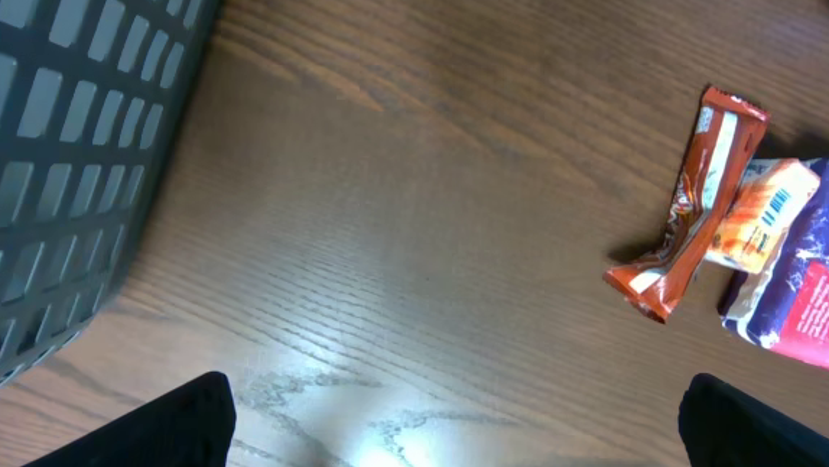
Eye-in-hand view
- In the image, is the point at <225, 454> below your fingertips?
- Yes.
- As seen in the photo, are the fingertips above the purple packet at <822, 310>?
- No.
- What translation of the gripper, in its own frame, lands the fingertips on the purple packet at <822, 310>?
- Using the gripper's own axes, the move from the fingertips to the purple packet at <822, 310> is 9 in right, 4 in down and 7 in forward.
